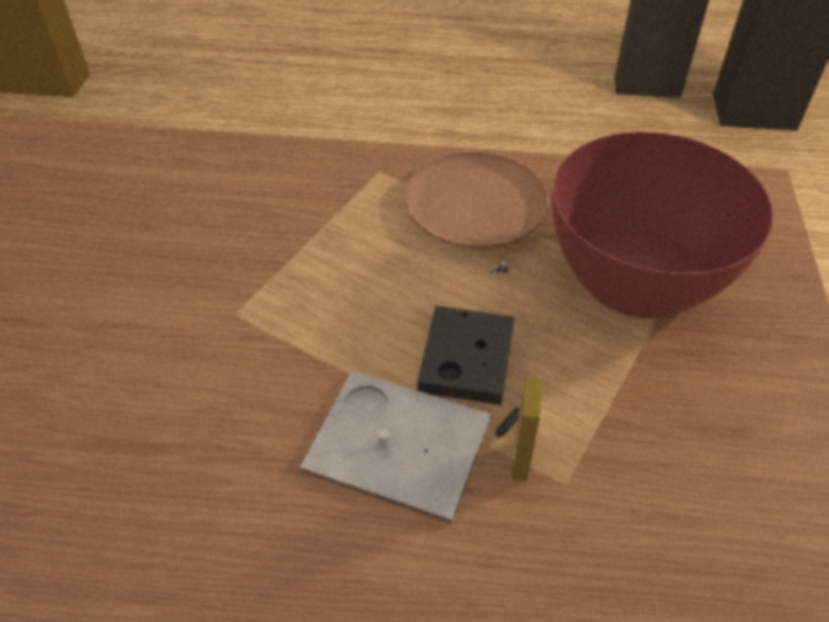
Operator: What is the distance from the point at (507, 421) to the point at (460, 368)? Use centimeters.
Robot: 7.8
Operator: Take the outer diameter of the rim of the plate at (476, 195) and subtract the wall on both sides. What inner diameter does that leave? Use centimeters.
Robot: 17.9
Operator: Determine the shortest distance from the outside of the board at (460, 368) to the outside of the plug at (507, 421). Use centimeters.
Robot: 1.4
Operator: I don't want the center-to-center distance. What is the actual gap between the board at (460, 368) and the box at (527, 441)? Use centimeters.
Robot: 4.4
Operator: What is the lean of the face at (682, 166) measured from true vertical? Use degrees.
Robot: 13
